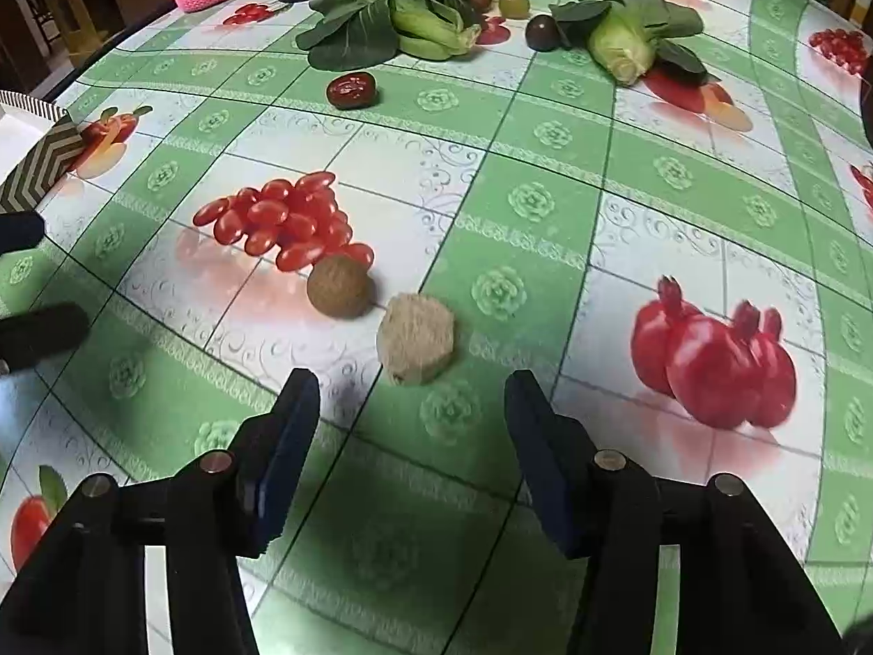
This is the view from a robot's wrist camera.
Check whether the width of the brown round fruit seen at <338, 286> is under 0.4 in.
Nope

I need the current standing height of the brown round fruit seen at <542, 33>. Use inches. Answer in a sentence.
I'd say 0.8 in.

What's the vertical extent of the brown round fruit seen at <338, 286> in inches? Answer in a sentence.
I'd say 0.8 in.

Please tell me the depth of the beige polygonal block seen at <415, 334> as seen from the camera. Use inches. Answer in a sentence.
It's 5.1 in away.

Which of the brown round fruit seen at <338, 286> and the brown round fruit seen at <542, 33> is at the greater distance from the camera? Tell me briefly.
Looks like the brown round fruit seen at <542, 33>.

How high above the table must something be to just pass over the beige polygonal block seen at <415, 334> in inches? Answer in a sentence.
It reaches 0.8 in.

